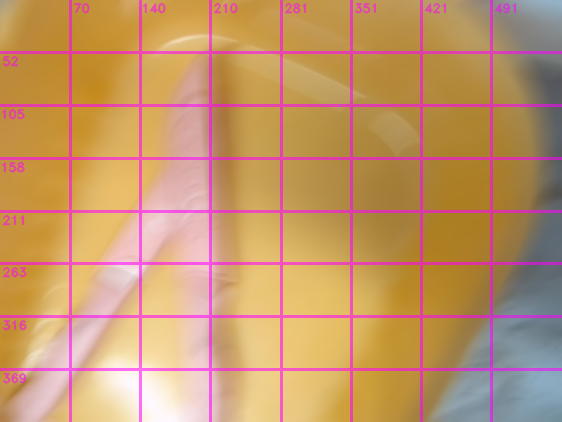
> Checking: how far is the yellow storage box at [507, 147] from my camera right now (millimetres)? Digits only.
129
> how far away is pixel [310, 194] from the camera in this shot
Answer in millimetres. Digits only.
191
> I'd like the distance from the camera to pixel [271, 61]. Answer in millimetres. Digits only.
195
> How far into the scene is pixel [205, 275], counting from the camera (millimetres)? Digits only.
185
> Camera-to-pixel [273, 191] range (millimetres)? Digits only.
192
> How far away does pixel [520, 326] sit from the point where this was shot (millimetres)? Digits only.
185
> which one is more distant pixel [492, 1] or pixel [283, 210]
pixel [283, 210]
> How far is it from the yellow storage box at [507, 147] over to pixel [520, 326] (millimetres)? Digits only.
87
